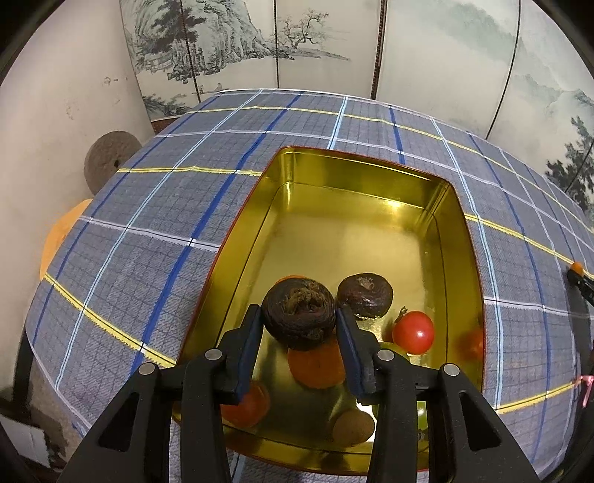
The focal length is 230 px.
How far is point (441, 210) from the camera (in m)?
0.20
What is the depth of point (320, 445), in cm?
11.0
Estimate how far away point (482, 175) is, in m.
0.28
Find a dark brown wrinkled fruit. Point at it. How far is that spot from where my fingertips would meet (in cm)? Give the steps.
Where the fingertips would meet: at (296, 310), depth ≈ 13.1 cm
Dark brown wrinkled fruit: at (297, 307), depth ≈ 10.4 cm
Ahead = object depth - fingertip depth = 10.4 - 13.1 = -2.7 cm
Right of the fingertips ≈ 0.1 cm
Down from the fingertips ≈ -0.8 cm
Distance = √(ahead² + right² + down²) = √((-2.7)² + 0.1² + (-0.8)²) = 2.8 cm
